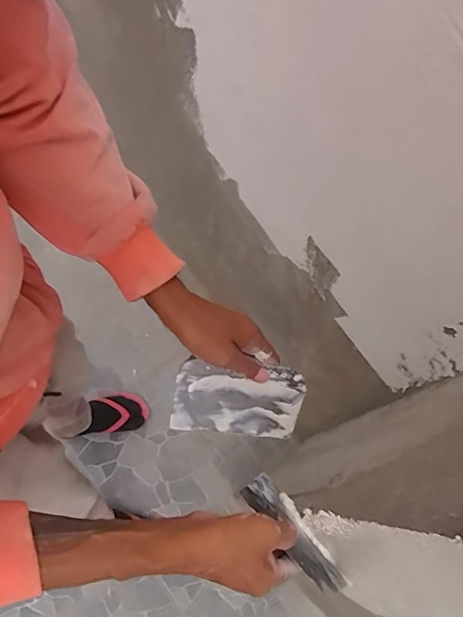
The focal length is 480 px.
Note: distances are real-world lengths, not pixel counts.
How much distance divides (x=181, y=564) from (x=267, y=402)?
22.1 cm

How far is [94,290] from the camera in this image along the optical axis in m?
1.387

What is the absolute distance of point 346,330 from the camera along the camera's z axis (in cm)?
71.5

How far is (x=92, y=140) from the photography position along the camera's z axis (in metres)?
0.409

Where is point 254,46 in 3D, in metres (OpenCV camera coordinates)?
(0.024, -0.257, 0.549)

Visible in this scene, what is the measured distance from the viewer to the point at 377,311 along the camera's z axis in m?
0.619

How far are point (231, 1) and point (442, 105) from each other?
263mm

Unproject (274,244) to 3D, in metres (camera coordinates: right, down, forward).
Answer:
(0.066, -0.089, 0.766)

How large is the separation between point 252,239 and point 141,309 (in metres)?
0.640

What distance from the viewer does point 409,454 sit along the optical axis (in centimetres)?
37.3

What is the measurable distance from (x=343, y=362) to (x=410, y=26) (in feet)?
1.597

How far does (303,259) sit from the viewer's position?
709mm

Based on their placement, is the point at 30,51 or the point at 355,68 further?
the point at 355,68

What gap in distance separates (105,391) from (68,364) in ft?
2.079

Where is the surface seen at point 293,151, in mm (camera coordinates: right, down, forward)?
(71, -169, 586)

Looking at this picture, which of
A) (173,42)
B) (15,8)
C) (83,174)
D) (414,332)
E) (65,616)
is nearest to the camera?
(15,8)

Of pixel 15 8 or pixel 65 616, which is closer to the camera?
pixel 15 8

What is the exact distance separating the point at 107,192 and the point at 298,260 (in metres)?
0.362

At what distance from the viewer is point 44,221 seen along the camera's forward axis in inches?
17.34

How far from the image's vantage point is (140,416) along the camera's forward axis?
1.276 metres

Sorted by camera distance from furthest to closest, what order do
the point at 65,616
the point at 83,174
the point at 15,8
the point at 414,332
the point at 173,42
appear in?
the point at 65,616
the point at 173,42
the point at 414,332
the point at 83,174
the point at 15,8

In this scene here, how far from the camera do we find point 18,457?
0.540 m

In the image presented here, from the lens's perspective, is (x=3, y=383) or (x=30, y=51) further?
(x=3, y=383)
